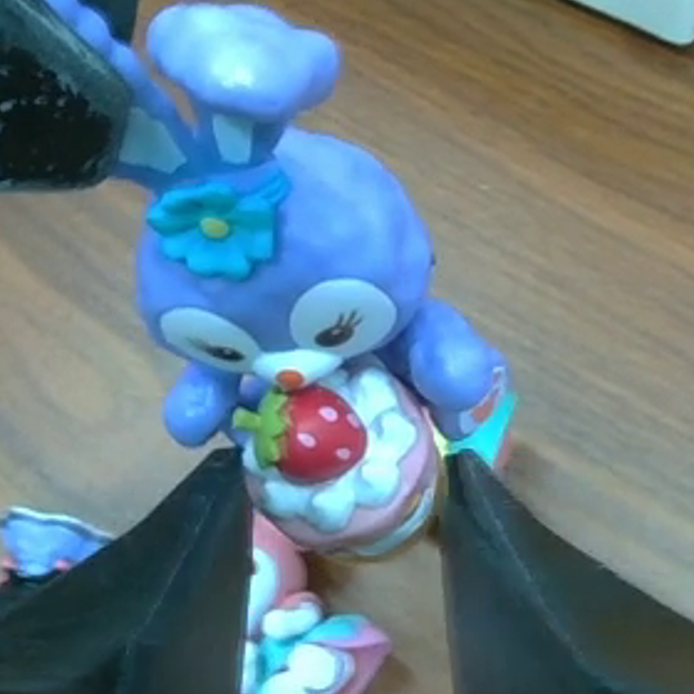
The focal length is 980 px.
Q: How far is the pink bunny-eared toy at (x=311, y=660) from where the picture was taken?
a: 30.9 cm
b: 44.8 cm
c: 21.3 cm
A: c
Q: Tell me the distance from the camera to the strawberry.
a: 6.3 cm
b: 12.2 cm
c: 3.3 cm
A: b
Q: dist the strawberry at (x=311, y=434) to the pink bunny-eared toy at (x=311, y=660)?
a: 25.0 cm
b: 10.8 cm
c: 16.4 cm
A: b
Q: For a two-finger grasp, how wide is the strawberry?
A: 1.3 cm.
